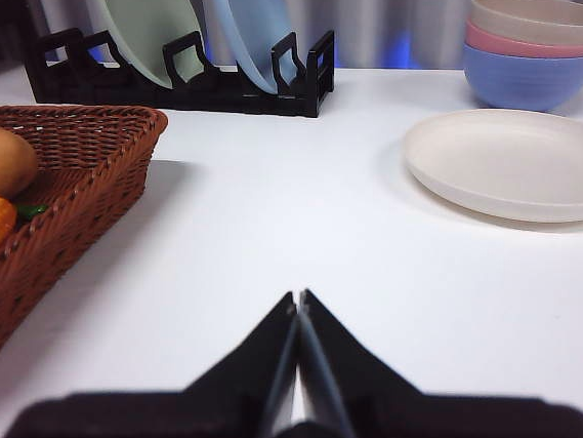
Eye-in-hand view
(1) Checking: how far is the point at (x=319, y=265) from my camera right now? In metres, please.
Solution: 0.319
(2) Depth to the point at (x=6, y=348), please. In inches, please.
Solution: 10.5
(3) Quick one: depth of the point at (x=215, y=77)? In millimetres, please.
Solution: 647
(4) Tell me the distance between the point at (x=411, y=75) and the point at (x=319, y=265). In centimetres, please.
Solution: 47.1
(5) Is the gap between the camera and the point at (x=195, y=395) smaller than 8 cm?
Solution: Yes.
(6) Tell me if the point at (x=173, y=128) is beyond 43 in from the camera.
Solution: No.
